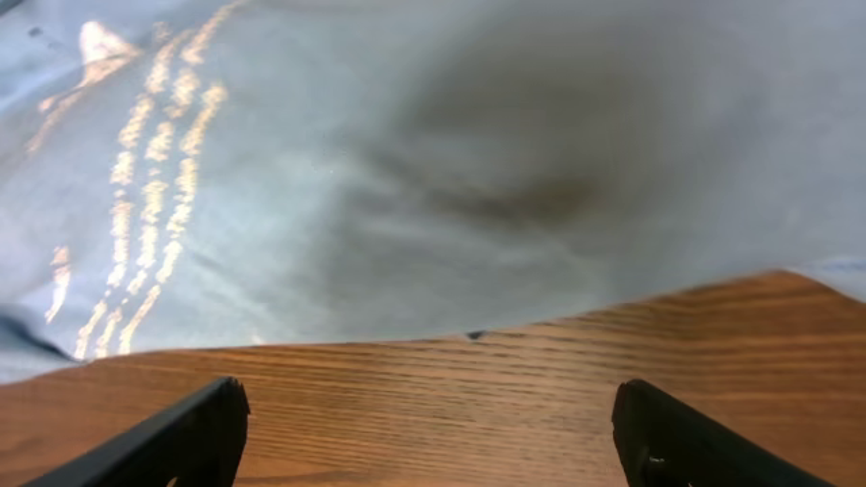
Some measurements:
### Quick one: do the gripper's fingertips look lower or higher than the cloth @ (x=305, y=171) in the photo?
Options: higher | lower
lower

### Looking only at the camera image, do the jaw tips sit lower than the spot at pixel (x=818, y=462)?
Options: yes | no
no

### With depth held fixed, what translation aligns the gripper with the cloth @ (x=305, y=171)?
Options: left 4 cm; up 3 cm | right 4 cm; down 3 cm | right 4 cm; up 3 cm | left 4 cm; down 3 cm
left 4 cm; up 3 cm

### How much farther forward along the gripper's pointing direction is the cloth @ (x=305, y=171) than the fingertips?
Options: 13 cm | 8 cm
8 cm

